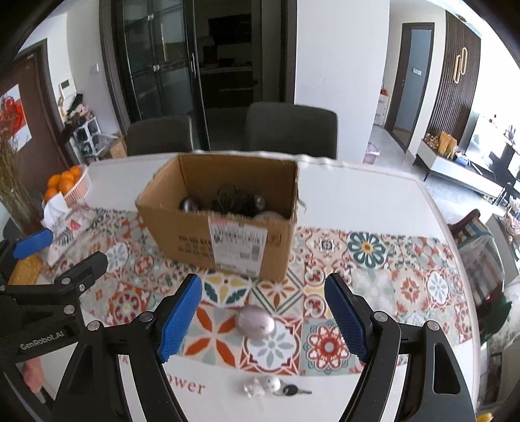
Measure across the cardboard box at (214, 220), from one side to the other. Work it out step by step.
Physical size ≈ 20.0 cm
Edge pixels: (205, 266), (227, 155)
Apparent size = √((227 − 205)² + (266 − 155)²) = 113 px
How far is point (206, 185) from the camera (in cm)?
39.0
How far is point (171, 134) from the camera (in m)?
0.664
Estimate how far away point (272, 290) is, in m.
0.331
